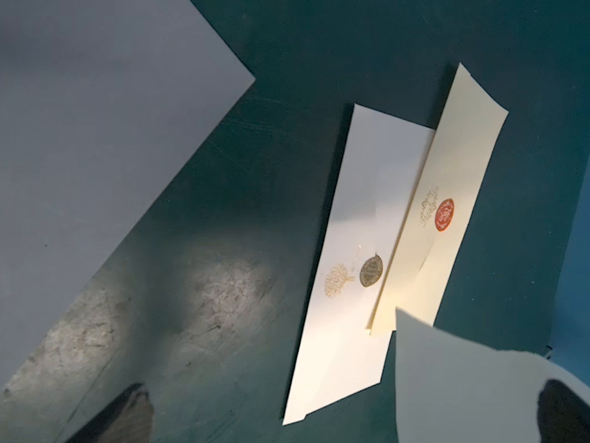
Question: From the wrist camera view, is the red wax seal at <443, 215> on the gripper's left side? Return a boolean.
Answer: false

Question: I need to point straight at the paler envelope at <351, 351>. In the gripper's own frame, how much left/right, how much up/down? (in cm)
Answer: right 0.5 centimeters, down 18.1 centimeters

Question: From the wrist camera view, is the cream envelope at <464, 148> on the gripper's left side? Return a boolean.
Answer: false

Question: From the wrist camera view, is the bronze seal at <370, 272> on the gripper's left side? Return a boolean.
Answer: false

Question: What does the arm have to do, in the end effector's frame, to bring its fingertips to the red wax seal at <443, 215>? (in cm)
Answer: right 9.1 centimeters, down 11.3 centimeters, forward 23.9 centimeters

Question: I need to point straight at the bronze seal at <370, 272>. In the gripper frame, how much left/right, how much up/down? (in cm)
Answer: right 2.0 centimeters, down 12.0 centimeters

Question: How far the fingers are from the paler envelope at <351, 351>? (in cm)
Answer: 23.8 centimeters

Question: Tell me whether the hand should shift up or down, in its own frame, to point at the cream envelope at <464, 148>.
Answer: down

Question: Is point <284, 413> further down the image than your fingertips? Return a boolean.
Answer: true

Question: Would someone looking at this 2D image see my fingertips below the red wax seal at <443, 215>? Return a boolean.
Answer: true

